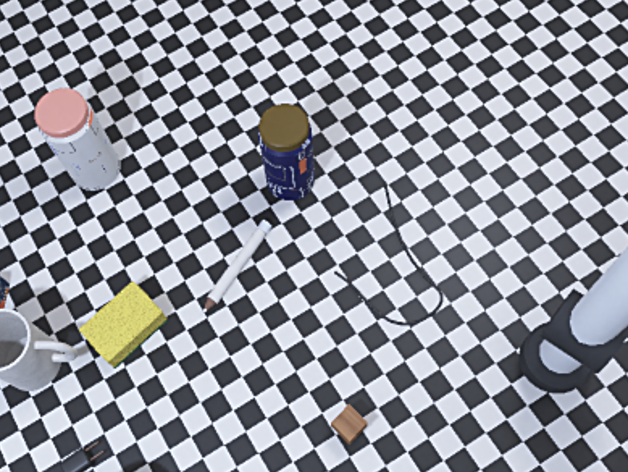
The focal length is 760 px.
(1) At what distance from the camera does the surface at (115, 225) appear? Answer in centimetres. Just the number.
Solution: 99.2
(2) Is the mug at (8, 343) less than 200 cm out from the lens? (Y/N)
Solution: Y
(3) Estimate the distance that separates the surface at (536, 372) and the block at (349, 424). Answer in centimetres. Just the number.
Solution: 21.6
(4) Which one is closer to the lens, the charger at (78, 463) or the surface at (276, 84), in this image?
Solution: charger at (78, 463)
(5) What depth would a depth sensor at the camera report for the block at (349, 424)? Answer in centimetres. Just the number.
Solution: 85.6
